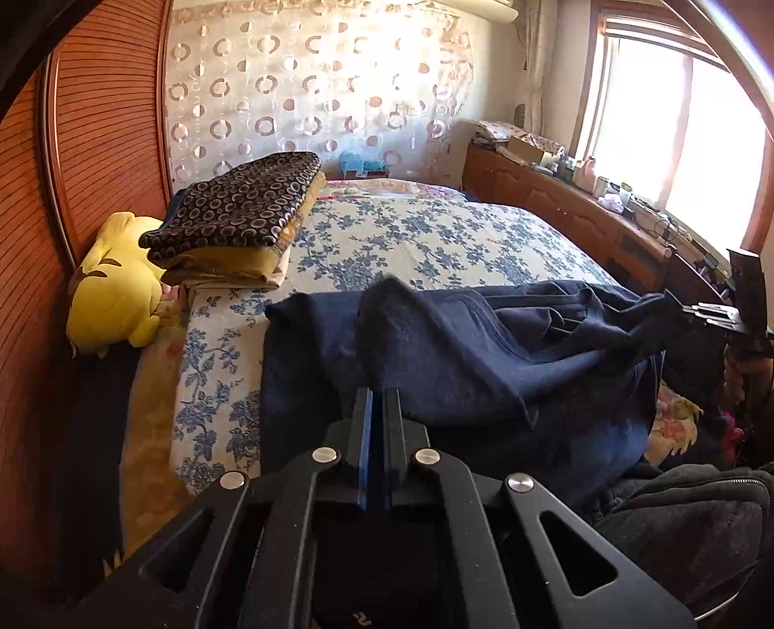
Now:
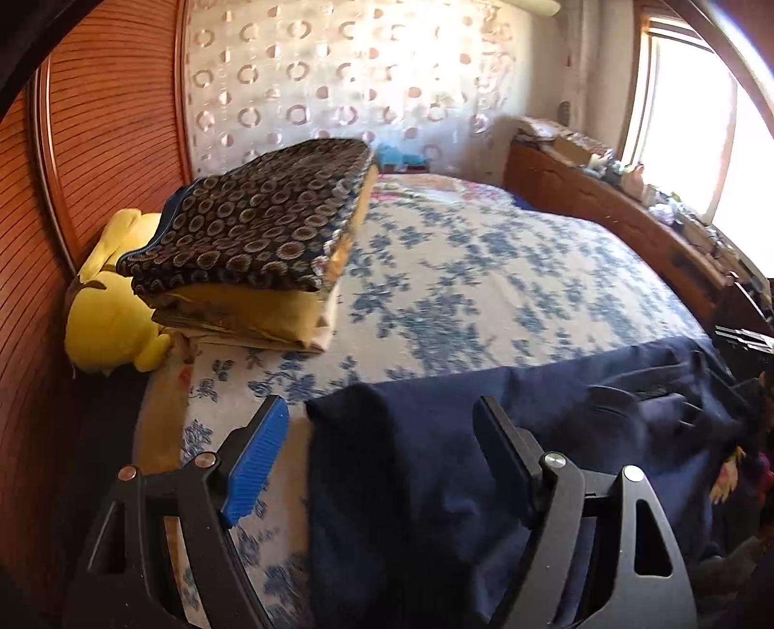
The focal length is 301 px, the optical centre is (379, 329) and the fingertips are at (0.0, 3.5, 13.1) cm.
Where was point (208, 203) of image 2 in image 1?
[202, 200]
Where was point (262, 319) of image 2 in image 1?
[240, 266]
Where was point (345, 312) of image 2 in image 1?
[293, 267]
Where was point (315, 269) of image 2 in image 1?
[272, 232]
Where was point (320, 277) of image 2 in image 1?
[276, 238]
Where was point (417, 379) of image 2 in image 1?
[336, 292]
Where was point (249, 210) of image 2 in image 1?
[231, 204]
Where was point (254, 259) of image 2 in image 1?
[237, 228]
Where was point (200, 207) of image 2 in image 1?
[196, 203]
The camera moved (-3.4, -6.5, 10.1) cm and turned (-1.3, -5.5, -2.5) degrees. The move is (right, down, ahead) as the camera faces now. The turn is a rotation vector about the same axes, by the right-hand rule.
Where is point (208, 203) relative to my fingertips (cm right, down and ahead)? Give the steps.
Same point in image 1: (202, 200)
Lens distortion: too large to triangulate
Depth by eye ≈ 21.2 cm
Right of the camera ≈ -14.8 cm
Down from the camera ≈ -10.8 cm
Offset = (right, down, depth) − fingertips = (-14.8, -10.8, 21.2) − (0.0, 3.5, 13.1) = (-14.8, -14.3, 8.1) cm
Would closing now pinch that exact spot? no
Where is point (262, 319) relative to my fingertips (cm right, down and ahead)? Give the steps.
Same point in image 1: (240, 266)
Lens distortion: too large to triangulate
Depth by eye ≈ 17.0 cm
Right of the camera ≈ -7.0 cm
Down from the camera ≈ -0.6 cm
Offset = (right, down, depth) − fingertips = (-7.0, -0.6, 17.0) − (0.0, 3.5, 13.1) = (-7.0, -4.1, 3.9) cm
Would closing now pinch that exact spot? no
